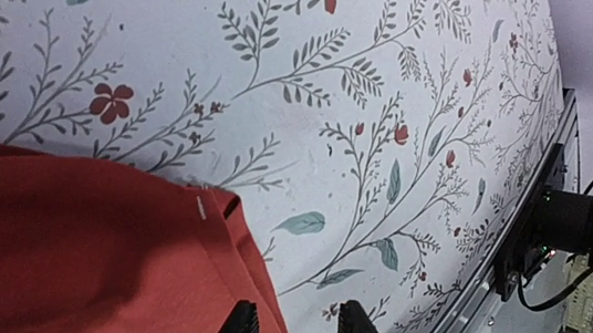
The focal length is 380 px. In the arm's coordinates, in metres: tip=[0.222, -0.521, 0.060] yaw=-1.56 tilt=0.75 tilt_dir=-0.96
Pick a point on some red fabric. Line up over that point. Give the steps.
Red fabric: at (97, 273)
Where the gripper would land: (221, 260)
Offset right in the picture ≈ -0.045 m
Offset up in the picture ≈ 0.004 m
Picture right, in the arm's axes = (cos(yaw), sin(yaw)) = (cos(-1.56), sin(-1.56)) = (0.011, -1.000)
Picture up, in the arm's axes = (-sin(yaw), cos(yaw)) = (1.000, 0.011)
Move = offset right · picture right + offset up · picture up = -0.045 · (0.011, -1.000) + 0.004 · (1.000, 0.011) = (0.004, 0.045) m
New position = tip + move = (0.222, -0.521) + (0.004, 0.045) = (0.226, -0.476) m
Distance to move = √(0.004² + 0.045²) = 0.045 m
Lined up before the move (within 0.02 m)? 0.045 ≥ 0.02, so no
